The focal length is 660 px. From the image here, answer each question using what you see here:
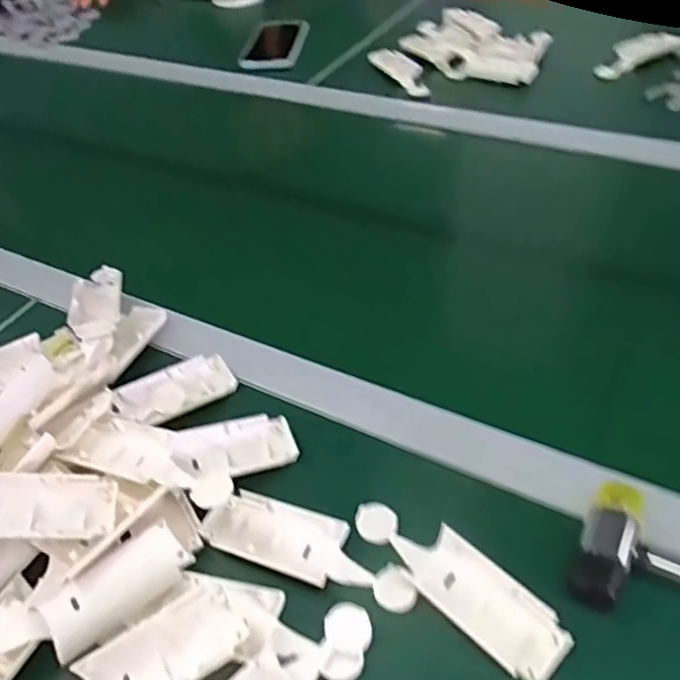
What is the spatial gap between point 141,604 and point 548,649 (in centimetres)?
22.2

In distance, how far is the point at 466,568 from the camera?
373 millimetres

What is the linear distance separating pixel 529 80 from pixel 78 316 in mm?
637

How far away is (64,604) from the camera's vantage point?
1.188ft

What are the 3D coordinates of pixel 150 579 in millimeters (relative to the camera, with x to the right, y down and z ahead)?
(-108, 137, 373)

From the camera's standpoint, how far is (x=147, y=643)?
0.343 meters

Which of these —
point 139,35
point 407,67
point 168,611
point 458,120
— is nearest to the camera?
point 168,611

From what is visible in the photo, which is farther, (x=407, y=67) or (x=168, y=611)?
(x=407, y=67)

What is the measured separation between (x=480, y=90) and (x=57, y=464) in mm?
698

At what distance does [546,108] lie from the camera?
0.827 m

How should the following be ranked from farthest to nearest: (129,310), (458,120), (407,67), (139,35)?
(139,35) > (407,67) > (458,120) > (129,310)

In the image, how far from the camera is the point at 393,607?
372mm

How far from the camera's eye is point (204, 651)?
34.2cm

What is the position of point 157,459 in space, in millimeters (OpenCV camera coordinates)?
(-113, 74, 405)

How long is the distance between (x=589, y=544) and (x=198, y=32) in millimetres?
1141

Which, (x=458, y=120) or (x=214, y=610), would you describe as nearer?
(x=214, y=610)

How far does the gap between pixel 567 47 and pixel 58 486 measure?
0.849m

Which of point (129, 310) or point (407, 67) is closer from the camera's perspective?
point (129, 310)

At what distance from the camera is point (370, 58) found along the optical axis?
3.014 ft

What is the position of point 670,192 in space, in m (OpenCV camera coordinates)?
(0.387, -0.172, 0.786)

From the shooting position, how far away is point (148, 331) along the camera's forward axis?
0.533m

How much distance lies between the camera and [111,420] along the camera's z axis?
437 millimetres
